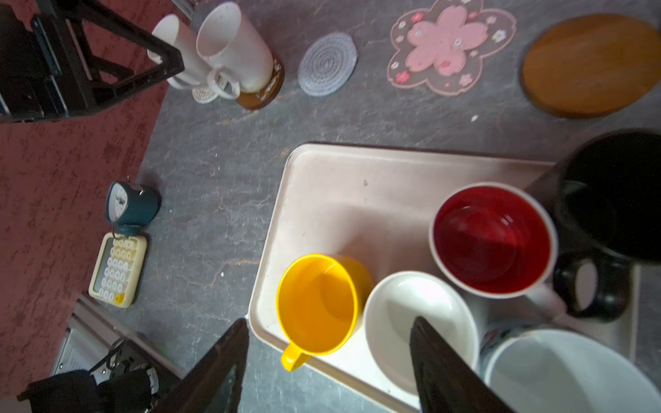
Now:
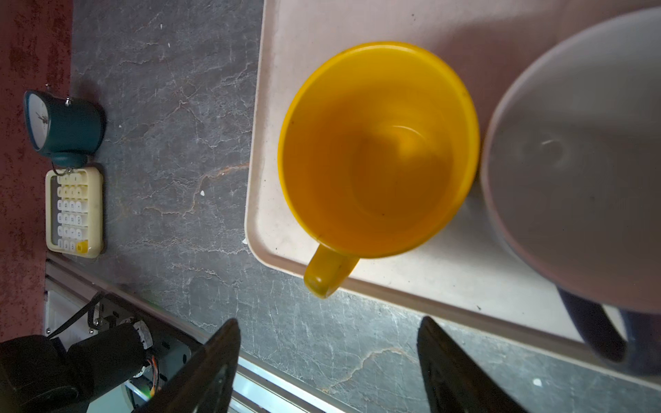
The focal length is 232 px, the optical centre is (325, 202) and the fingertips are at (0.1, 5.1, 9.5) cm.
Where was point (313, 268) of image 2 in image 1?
[287, 354]
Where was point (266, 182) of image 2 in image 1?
[268, 277]
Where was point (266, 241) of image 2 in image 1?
[261, 320]
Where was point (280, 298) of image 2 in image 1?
[265, 364]
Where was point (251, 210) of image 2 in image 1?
[255, 295]
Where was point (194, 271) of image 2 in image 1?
[204, 332]
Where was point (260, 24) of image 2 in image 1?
[280, 176]
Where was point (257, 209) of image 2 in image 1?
[259, 296]
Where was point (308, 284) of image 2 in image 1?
[283, 362]
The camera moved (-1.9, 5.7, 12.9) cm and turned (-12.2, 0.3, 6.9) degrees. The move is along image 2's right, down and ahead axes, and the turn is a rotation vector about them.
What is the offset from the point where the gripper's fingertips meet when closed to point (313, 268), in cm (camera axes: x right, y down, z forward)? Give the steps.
In image 1: (287, 354)
Lens distortion: small, but non-square pixels can throw off triangulation
Depth by eye ≈ 12.1 cm
Right of the camera ≈ -0.7 cm
Down from the camera ≈ 3.2 cm
Offset = (right, down, depth) - fingertips = (-0.7, 3.2, 12.1) - (0.1, 5.1, 9.5) = (-0.8, -1.9, 2.6) cm
Between the fingers? no
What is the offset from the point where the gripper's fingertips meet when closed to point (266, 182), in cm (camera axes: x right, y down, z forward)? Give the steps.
In image 1: (268, 277)
Lens distortion: small, but non-square pixels can throw off triangulation
Depth by eye ≈ 23.2 cm
Right of the camera = (x - centre x) * depth / focal length = (266 - 325) * 23.2 / 232 = -5.9 cm
Down from the camera = (y - centre y) * depth / focal length = (182 - 202) * 23.2 / 232 = -2.0 cm
Offset = (right, down, depth) - fingertips = (-5.9, -2.0, 23.2) - (0.1, 5.1, 9.5) = (-6.0, -7.1, 13.7) cm
Between the fingers? no
